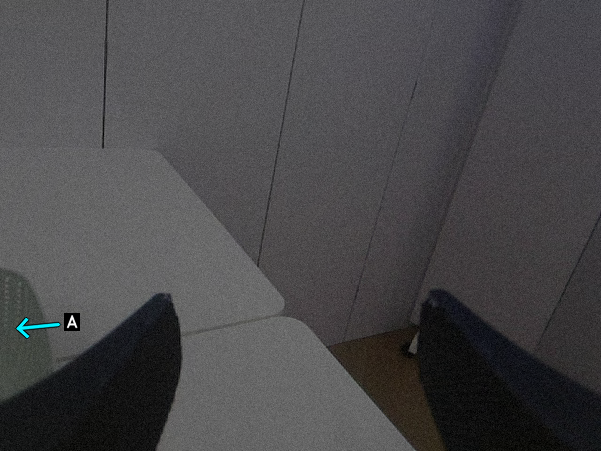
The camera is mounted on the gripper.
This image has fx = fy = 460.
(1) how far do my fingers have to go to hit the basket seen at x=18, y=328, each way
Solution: Left: 22.0 cm / down: 16.8 cm / forward: 20.3 cm.
